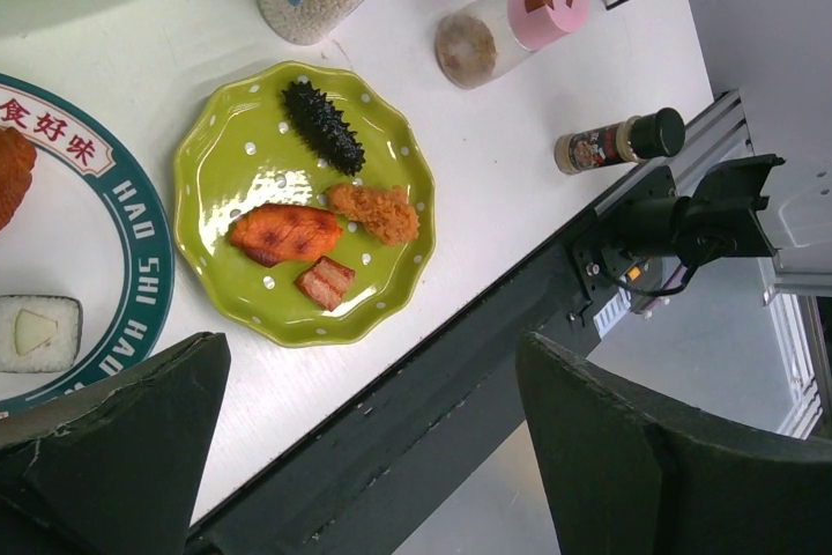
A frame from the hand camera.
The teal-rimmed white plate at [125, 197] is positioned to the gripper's left.
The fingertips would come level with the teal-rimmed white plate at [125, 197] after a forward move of 14 cm.
